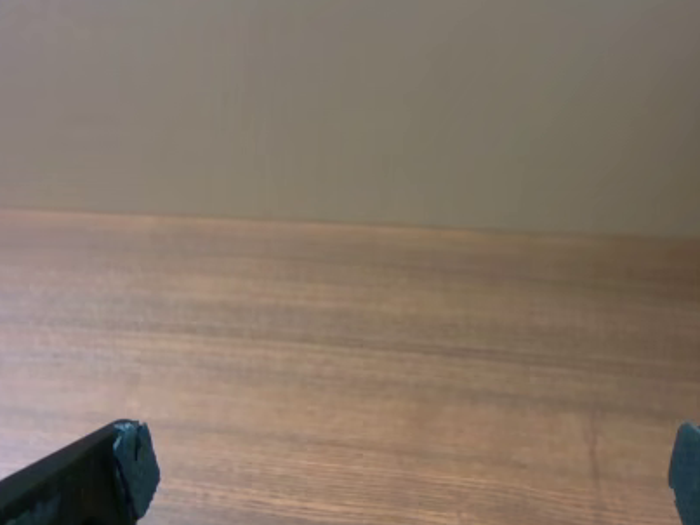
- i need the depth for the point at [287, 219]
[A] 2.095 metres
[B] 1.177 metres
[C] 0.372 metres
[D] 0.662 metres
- D
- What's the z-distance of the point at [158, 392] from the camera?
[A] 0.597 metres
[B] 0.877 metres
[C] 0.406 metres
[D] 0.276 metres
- C
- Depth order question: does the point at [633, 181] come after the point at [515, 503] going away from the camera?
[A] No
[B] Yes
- B
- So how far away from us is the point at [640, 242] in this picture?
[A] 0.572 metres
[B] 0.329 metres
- A
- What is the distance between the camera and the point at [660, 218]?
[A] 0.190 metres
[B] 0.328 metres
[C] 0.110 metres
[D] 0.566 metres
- D
